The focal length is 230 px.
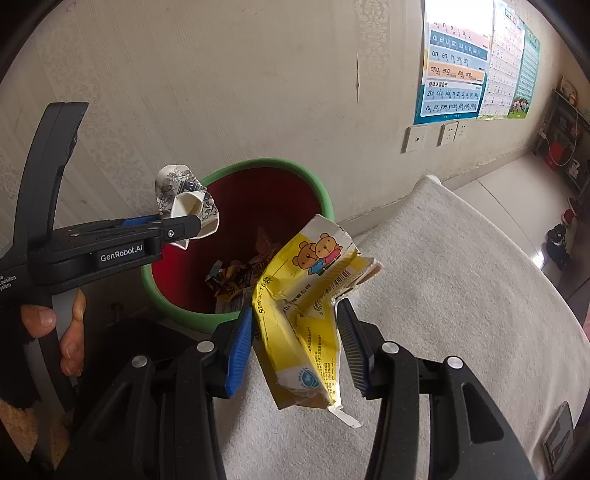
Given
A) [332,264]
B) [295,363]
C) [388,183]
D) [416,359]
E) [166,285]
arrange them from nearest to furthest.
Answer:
1. [416,359]
2. [295,363]
3. [332,264]
4. [166,285]
5. [388,183]

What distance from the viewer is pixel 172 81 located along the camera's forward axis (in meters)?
0.238

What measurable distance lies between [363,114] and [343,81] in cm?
10.1

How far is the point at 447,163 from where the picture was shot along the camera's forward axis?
698 millimetres

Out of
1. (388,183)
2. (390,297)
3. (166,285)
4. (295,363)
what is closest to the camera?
(295,363)

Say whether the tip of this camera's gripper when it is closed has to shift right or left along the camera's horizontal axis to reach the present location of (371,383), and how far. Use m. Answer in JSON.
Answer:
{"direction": "right", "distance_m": 0.024}

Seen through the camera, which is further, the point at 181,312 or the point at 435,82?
the point at 435,82

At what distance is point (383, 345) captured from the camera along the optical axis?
76mm

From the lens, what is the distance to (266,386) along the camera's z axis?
0.577 feet

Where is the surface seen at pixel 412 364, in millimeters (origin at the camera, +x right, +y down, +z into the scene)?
(40, 40, 64)

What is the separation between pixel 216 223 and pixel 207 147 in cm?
25.5

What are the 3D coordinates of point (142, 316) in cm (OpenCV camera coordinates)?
(-56.4, 25.1, 67.2)

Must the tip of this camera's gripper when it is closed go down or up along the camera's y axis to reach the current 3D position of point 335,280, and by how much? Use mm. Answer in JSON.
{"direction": "up", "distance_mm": 20}

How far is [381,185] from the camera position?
0.644 metres

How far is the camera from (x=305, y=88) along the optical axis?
1.107 ft

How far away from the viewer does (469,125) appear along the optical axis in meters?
0.558

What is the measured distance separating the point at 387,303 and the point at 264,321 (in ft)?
0.497

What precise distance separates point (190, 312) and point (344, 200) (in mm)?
541

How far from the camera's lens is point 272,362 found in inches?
3.69

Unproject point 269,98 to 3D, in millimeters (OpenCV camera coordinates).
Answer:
(-45, -261, 332)

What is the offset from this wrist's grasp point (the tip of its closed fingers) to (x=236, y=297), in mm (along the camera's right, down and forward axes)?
(-99, 43, 230)

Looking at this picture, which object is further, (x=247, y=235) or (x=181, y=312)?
(x=247, y=235)

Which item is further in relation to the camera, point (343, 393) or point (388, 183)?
point (388, 183)

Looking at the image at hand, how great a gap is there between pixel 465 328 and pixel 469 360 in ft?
0.117

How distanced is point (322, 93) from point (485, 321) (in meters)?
0.445

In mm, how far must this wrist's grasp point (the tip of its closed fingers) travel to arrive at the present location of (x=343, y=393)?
111

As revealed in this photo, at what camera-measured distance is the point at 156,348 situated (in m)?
0.172
